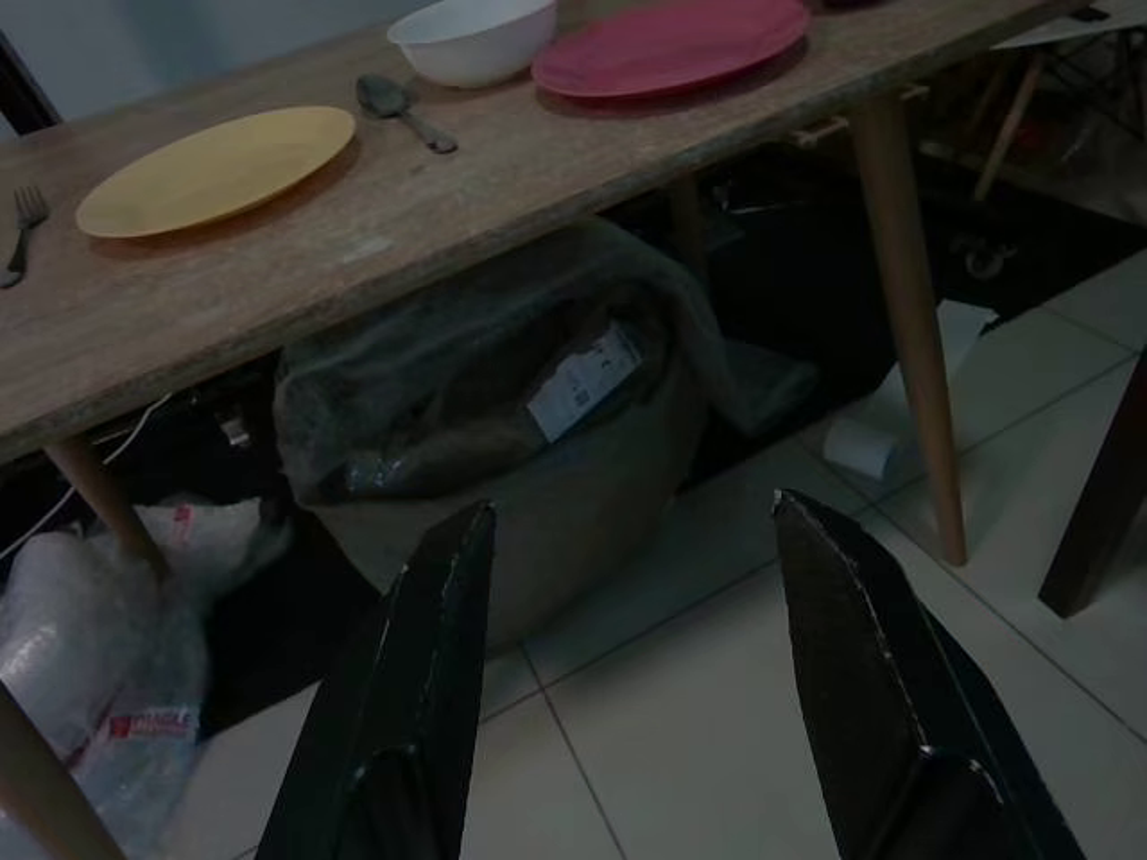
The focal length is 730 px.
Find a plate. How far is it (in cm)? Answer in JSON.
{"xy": [189, 174], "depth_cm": 53.3}
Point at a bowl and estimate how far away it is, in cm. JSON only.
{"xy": [459, 43], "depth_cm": 53.6}
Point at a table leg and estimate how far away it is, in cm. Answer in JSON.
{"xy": [879, 120], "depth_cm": 59.0}
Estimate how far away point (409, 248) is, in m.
0.40
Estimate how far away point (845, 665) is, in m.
0.08
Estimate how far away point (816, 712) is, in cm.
9.1
